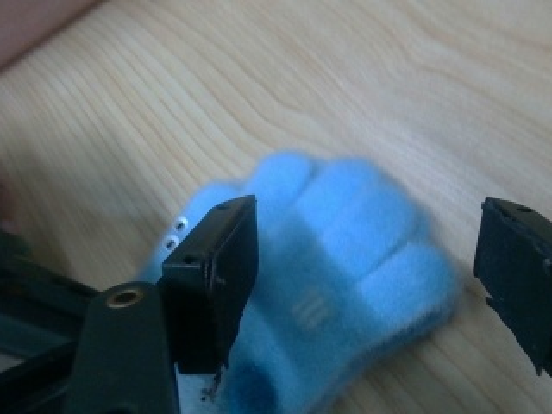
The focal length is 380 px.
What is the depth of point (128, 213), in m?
0.15
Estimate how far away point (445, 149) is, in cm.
13.5
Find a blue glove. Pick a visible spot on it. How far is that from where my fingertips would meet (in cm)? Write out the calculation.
Where the fingertips would meet: pixel (360, 228), depth ≈ 11.2 cm
Blue glove: pixel (354, 290), depth ≈ 10.5 cm
Forward = object depth - fingertip depth = 10.5 - 11.2 = -0.7 cm
Right of the fingertips ≈ -0.2 cm
Down from the fingertips ≈ 1.7 cm
Total distance = sqrt(forward^2 + right^2 + down^2) = sqrt((-0.7)^2 + (-0.2)^2 + 1.7^2) = 1.8 cm
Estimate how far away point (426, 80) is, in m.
0.15
